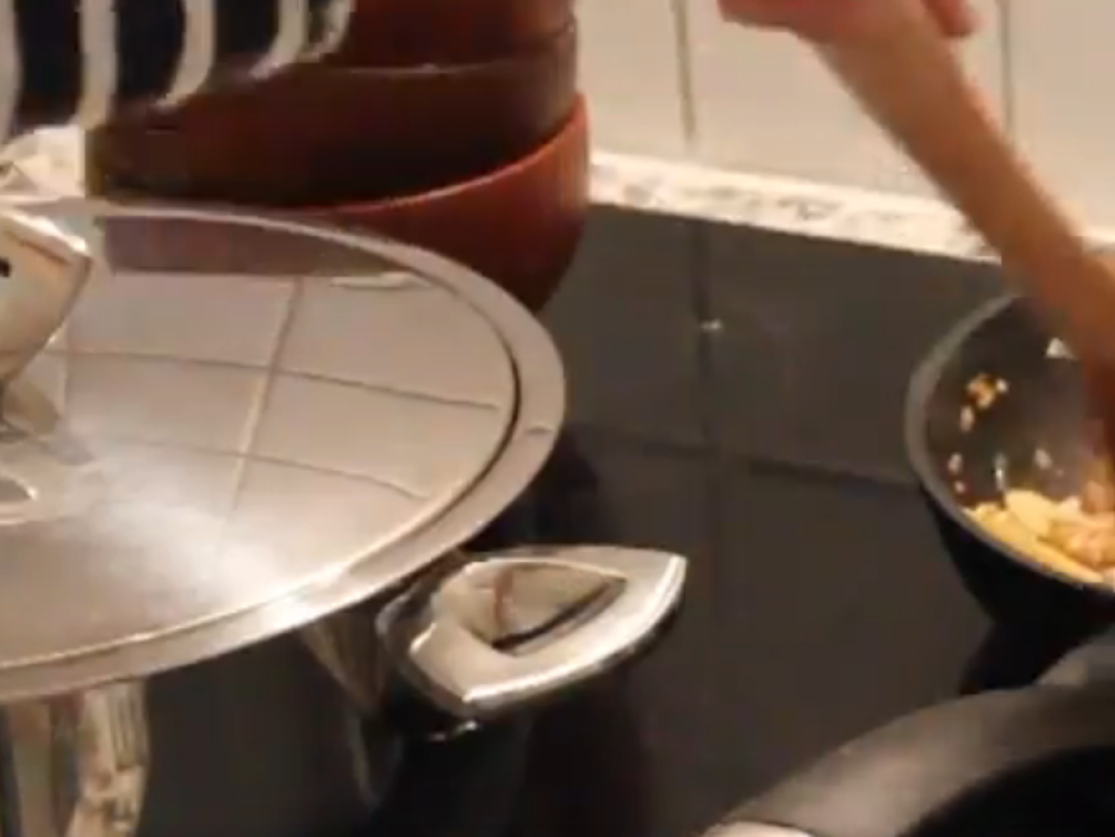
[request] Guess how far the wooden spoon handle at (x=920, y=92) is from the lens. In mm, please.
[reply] 1365 mm, roughly.
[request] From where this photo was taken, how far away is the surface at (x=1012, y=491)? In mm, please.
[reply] 1485 mm or so.
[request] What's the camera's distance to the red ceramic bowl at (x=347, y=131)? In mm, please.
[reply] Depth: 1510 mm.
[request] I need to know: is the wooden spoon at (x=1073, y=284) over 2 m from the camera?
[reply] nope
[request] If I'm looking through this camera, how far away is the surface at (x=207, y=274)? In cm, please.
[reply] About 140.7 cm from the camera.
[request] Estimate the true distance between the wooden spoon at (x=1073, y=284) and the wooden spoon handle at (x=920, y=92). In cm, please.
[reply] My estimate is 6.6 cm.
